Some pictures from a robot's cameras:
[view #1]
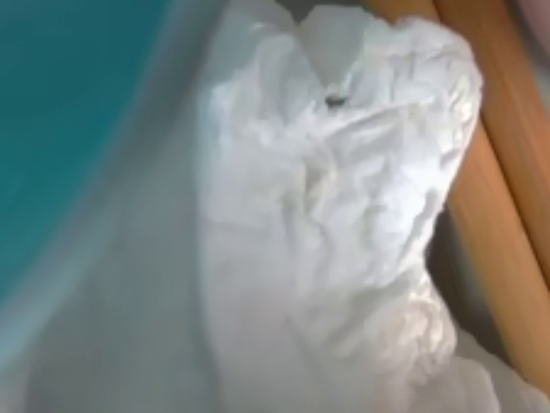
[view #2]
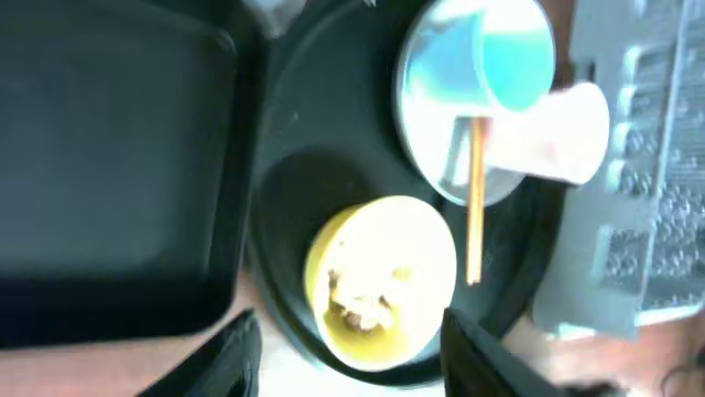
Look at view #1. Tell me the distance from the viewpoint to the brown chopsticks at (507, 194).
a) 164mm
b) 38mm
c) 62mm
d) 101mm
d
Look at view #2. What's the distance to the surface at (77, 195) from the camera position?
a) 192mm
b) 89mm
a
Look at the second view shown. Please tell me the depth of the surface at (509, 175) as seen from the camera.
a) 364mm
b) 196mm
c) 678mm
a
